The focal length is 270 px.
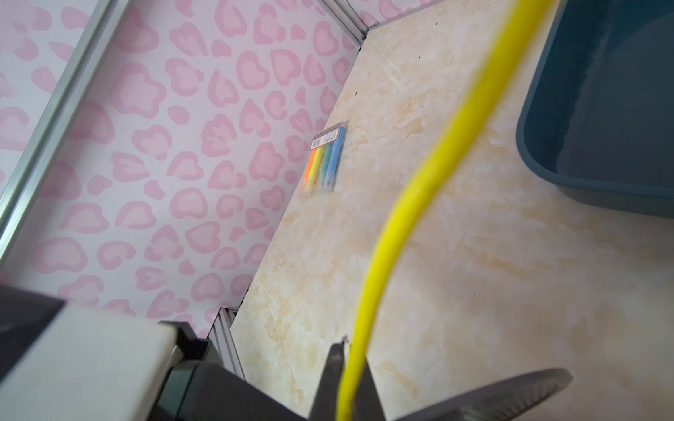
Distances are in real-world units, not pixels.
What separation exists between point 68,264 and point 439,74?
28.32 inches

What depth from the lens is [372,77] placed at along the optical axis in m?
0.523

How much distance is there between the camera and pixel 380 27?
1.866ft

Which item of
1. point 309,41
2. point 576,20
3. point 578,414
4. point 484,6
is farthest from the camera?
point 309,41

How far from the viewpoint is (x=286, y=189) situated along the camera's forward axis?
69.1cm

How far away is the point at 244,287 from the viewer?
703 millimetres

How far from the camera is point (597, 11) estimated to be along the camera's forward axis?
0.760 ft

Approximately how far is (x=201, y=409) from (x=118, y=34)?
585 millimetres

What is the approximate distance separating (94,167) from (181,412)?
0.561 meters

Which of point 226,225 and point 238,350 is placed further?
point 226,225

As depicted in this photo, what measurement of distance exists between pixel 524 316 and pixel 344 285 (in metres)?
0.221

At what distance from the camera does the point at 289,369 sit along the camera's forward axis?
0.410 m

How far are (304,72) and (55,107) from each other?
1.455 ft

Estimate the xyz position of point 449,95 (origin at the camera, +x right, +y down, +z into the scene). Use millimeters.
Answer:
(155, -148, 359)

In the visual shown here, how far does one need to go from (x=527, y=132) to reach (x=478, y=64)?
18.5 centimetres

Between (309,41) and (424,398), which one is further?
(309,41)

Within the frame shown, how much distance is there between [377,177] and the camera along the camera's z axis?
41.0 cm

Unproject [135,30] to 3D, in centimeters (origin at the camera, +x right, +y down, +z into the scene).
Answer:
(-35.0, -29.5, 47.2)

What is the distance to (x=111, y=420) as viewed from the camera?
0.047m

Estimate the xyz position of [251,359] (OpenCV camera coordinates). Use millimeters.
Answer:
(-156, 256, 497)

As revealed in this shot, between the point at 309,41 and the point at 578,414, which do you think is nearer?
the point at 578,414

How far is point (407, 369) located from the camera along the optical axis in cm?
27.5

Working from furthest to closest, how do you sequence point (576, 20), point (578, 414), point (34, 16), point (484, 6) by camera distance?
point (34, 16)
point (484, 6)
point (576, 20)
point (578, 414)
